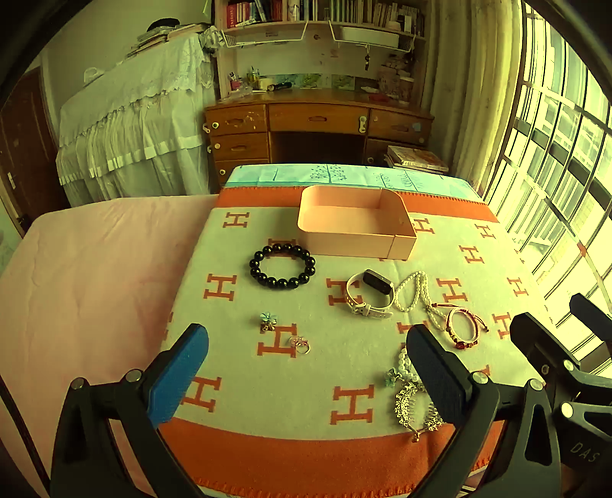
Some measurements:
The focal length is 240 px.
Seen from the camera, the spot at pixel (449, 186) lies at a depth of 52.4 cm.
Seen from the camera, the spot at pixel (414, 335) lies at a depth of 10.0 cm.
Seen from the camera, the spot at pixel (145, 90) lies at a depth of 83.9 cm.
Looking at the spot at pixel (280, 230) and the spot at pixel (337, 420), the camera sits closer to the spot at pixel (337, 420).
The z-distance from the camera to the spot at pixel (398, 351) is 25.5 cm.
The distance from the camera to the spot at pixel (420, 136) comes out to 99.0 cm.
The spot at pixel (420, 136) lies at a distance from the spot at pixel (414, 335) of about 124.0 cm.
